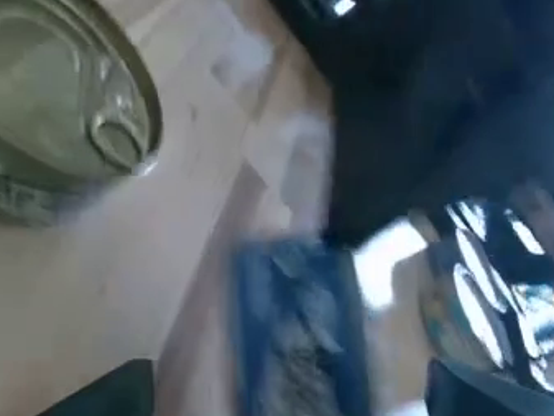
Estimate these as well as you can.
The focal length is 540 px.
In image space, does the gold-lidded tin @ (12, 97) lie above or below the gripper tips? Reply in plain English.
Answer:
In the photo, the gold-lidded tin @ (12, 97) is above the gripper tips.
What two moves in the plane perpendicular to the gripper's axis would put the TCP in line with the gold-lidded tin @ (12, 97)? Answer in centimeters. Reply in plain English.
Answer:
Move the gripper 7.4 cm left and 5.3 cm up.
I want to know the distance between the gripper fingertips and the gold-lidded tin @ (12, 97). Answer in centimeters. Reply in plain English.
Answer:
Estimated at 10.8 cm.
